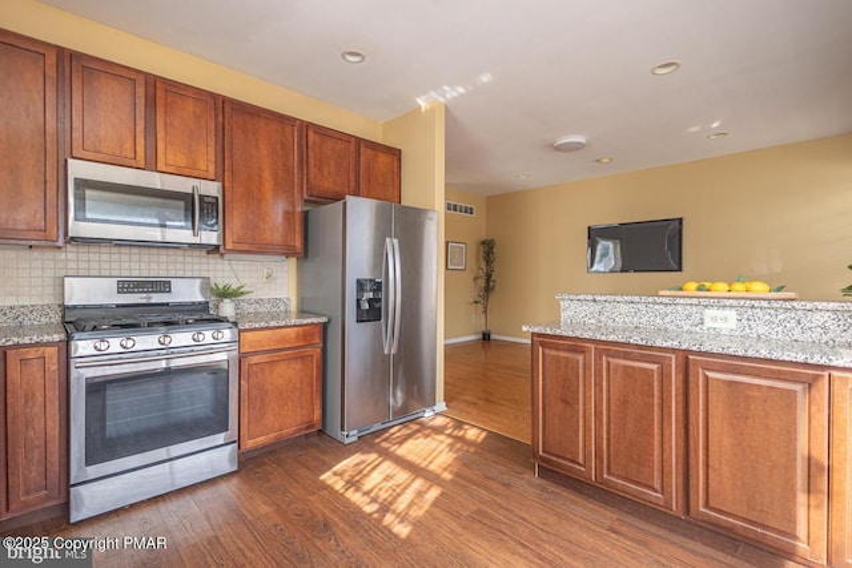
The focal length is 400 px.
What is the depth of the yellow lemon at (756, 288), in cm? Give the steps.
Opposite edges: (746, 286), (770, 287)
Physical span ≈ 12.2 cm
Span in the image = sqrt((770 - 746)^2 + (287 - 286)^2) = 24 px
Depth = focal length * physical span / span in the image = 400 * 12.2 / 24 = 203.3 cm
